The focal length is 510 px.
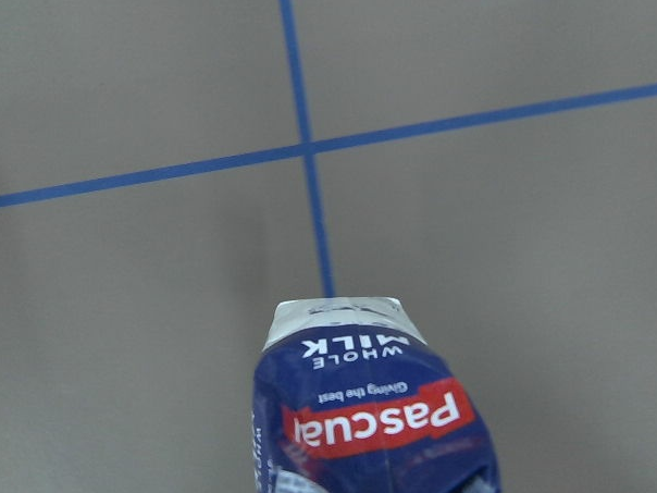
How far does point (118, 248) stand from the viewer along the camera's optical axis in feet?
1.45

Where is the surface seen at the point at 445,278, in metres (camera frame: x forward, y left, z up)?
(0.445, -0.103, -0.028)

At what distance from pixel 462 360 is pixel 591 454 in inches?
5.89

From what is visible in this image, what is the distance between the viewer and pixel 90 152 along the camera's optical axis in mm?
433

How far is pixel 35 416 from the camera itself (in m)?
0.45

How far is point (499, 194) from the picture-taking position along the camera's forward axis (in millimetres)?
439

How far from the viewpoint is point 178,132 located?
0.43 meters

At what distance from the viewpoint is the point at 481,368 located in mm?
453

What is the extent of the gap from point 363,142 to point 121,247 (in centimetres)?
22.9

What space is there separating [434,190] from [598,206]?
0.14 metres

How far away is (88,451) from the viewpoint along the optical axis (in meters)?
0.46

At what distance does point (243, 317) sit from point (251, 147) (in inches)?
5.83

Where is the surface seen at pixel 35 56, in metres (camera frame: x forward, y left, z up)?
(0.425, 0.247, 0.161)

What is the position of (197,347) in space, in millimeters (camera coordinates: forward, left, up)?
(448, 117, -90)

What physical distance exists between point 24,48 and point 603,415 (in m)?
0.60

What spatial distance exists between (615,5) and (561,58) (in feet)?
0.20

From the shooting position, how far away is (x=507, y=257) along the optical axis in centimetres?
44.4

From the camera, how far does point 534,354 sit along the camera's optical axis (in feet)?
1.48
